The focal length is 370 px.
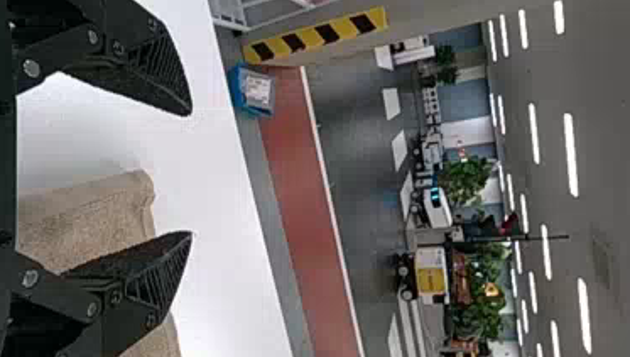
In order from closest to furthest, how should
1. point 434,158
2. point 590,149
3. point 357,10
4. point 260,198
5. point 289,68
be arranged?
point 357,10, point 260,198, point 289,68, point 590,149, point 434,158

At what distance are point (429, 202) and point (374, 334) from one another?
12.801ft

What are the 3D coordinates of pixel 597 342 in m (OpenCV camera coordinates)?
(4.286, 2.491, 5.449)

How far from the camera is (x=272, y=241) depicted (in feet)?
7.042

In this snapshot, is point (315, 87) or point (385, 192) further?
point (385, 192)

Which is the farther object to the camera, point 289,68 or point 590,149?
point 590,149

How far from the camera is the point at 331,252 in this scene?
304.4 cm

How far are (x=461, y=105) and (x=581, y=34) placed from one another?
9.691 m

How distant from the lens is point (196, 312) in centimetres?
31.2

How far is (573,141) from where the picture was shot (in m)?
5.281

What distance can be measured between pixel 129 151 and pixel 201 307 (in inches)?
5.70

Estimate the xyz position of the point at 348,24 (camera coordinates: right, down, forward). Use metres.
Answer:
(0.169, -0.769, 1.808)

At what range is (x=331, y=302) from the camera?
9.566 feet

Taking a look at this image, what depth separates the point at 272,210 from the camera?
219.8 cm

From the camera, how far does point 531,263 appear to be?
31.771ft

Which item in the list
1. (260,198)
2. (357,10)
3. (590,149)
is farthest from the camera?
(590,149)

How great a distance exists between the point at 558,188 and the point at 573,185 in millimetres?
1061

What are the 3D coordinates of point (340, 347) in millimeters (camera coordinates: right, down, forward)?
(205, 1360, 2953)

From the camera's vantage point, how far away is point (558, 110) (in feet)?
19.056

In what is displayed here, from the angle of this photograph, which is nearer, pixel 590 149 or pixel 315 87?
pixel 315 87

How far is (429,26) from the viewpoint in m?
2.057

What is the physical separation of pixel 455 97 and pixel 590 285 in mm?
9656

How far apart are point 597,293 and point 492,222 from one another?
1731 millimetres
